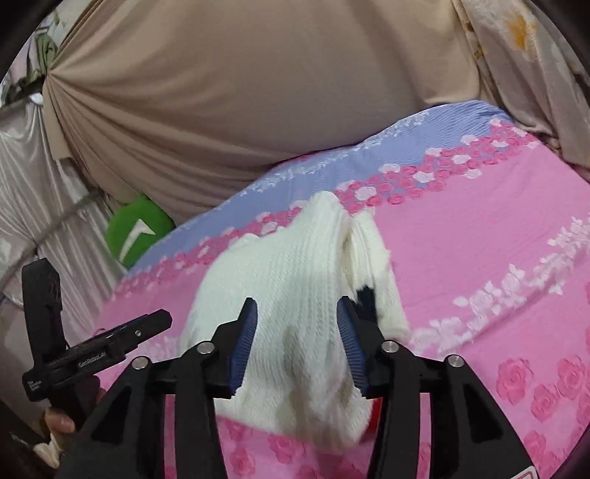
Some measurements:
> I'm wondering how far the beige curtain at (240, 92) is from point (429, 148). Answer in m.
0.456 m.
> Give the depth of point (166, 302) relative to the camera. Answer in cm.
42.5 cm.
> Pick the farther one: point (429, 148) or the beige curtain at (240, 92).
The beige curtain at (240, 92).
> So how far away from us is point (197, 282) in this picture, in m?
0.418 m.
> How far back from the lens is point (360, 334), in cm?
8.6 cm.
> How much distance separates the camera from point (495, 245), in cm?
17.4 cm.
